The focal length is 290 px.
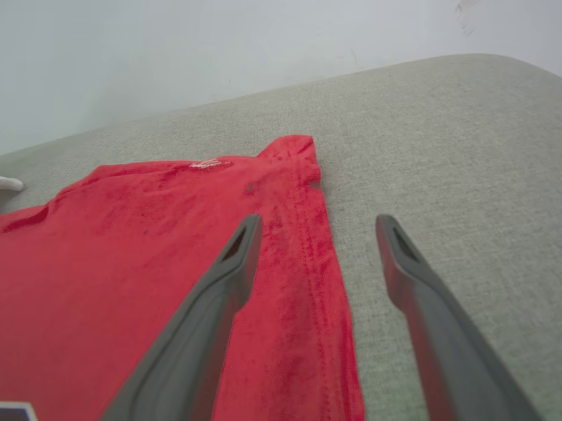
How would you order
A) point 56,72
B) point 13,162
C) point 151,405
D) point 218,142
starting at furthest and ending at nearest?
point 56,72, point 13,162, point 218,142, point 151,405

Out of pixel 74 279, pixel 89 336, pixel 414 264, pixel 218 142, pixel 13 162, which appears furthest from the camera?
pixel 13 162

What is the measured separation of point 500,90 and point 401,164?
0.515 ft

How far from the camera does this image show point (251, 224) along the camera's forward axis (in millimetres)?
102

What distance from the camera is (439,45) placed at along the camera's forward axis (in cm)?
48.7

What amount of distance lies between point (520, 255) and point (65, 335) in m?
0.236

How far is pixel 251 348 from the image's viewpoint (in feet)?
0.425

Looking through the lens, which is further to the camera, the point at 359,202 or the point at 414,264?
the point at 359,202

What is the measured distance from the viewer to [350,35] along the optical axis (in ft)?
1.582

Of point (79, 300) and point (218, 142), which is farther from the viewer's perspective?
point (218, 142)

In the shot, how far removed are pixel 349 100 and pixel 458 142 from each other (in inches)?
4.99

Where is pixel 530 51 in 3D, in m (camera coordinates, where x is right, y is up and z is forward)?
(0.480, 0.309, 0.485)

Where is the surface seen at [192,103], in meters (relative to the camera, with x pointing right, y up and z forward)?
(-0.167, 0.206, 0.566)

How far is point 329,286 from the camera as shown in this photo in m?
0.140

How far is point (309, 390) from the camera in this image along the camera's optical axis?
11.2 centimetres

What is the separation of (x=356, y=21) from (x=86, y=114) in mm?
531

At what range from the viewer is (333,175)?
7.80 inches

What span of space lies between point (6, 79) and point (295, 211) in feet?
2.189

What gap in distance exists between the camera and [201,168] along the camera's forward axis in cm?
19.7

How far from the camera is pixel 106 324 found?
15.7 cm

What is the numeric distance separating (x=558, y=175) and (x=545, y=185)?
0.051 ft

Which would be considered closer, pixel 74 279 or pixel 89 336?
pixel 89 336

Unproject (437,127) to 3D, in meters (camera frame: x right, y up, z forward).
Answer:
(0.124, 0.067, 0.216)
